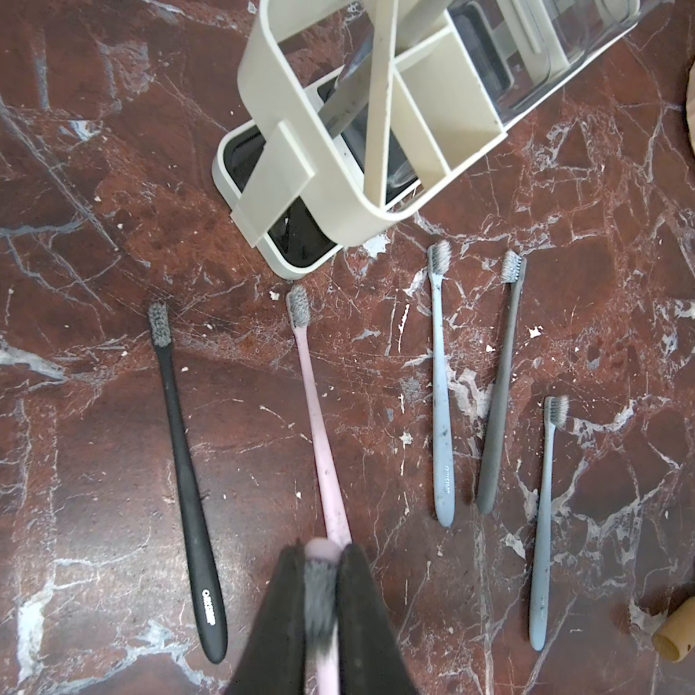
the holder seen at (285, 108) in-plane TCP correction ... left by 0.5 inches; up by 3.8 inches
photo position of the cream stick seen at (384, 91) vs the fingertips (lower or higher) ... higher
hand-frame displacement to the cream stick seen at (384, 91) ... right by 0.8 inches; up by 4.0 inches; forward by 3.7 inches
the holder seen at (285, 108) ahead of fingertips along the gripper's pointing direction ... 3.4 inches
